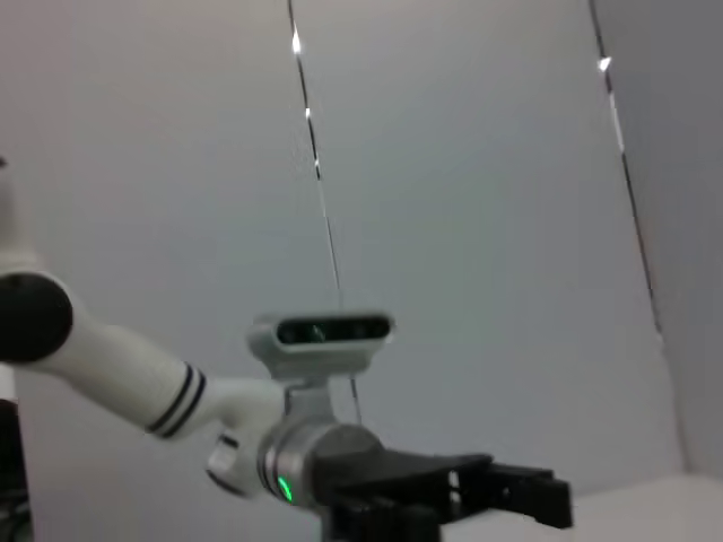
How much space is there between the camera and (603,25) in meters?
0.911

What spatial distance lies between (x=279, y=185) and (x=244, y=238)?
0.080 meters

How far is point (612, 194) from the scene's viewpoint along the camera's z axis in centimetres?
90.2

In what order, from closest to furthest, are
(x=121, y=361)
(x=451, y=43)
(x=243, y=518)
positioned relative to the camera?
(x=121, y=361)
(x=243, y=518)
(x=451, y=43)

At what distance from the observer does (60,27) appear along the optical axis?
0.835 metres

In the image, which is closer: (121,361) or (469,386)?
(121,361)

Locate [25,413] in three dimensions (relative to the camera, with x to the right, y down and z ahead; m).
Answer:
(-0.389, 0.160, 0.782)

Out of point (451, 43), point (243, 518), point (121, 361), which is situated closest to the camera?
point (121, 361)

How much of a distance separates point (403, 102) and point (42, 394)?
0.560m

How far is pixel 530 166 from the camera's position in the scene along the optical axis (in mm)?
894

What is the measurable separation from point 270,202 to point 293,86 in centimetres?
15.2

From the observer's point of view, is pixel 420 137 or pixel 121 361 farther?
pixel 420 137

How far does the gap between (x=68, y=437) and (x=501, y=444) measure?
0.513m

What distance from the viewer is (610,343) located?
0.882 meters

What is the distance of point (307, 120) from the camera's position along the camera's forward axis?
2.850 ft

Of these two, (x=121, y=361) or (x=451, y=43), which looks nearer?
(x=121, y=361)

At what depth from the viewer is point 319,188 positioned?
2.820ft

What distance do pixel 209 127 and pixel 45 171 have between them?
0.646 ft

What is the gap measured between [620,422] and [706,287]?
0.203 m

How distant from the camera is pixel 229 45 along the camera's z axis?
2.826 feet

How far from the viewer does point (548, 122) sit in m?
0.905

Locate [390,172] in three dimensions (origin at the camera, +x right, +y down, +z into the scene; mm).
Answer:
(27, -128, 872)

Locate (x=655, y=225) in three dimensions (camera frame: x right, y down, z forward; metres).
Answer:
(0.360, -0.059, 0.866)
